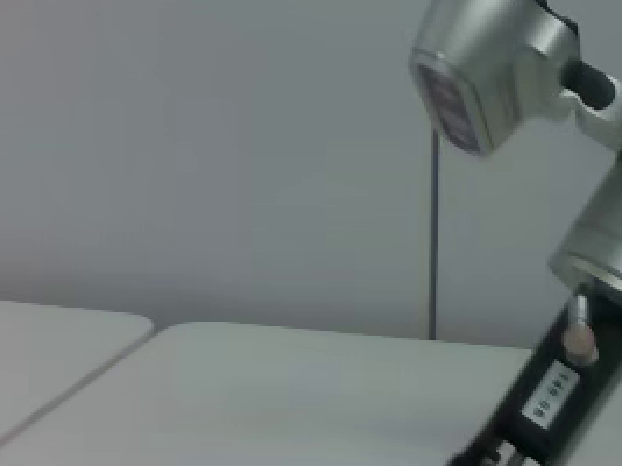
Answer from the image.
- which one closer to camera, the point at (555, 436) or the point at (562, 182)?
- The point at (555, 436).
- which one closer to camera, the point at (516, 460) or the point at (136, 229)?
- The point at (516, 460).
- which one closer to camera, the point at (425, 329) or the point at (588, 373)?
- The point at (588, 373).
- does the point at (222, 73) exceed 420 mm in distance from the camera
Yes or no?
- Yes.
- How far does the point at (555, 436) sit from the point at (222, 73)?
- Approximately 468 mm.
